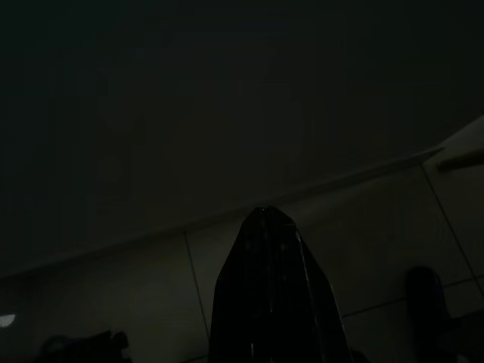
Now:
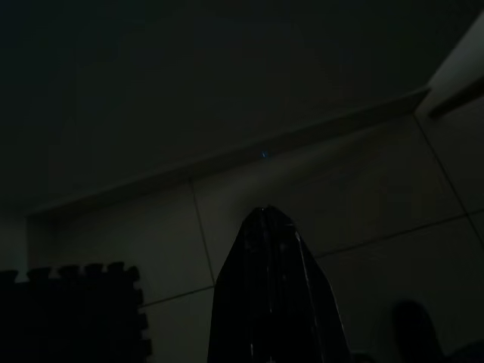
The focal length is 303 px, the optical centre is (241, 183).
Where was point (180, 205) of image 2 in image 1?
[174, 258]
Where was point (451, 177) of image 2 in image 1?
[459, 236]
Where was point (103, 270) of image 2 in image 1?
[89, 339]
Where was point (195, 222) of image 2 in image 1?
[191, 279]
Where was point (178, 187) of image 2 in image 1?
[172, 237]
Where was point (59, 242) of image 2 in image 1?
[34, 297]
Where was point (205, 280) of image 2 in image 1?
[203, 345]
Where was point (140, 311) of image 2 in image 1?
out of view
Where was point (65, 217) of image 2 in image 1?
[41, 269]
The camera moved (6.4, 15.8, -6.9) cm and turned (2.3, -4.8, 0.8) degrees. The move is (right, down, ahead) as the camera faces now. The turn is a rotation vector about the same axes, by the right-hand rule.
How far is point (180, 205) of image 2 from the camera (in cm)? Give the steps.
Same point in image 1: (174, 258)
Lens distortion: small
Without the rotation = (174, 258) rotated by (-2.3, 4.8, -0.8) degrees = (201, 271)
Shift in y = 271 - 205 = 66 px
Pixels from centre = 271 - 183 = 88 px
Depth = (focal length * move down - pixels from centre * move ahead) / shift = (303 * 15.8 - 88 * (-6.9)) / 66 = (4787.4 - (-607.2)) / 66 = 5394.6 / 66 = 81.7 cm
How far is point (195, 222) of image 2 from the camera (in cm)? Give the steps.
Same point in image 1: (191, 279)
Lens distortion: small
Without the rotation = (191, 279) rotated by (-2.3, 4.8, -0.8) degrees = (218, 292)
Shift in y = 292 - 222 = 70 px
Pixels from centre = 292 - 183 = 109 px
Depth = (focal length * move down - pixels from centre * move ahead) / shift = (303 * 15.8 - 109 * (-6.9)) / 70 = (4787.4 - (-752.1)) / 70 = 5539.5 / 70 = 79.1 cm
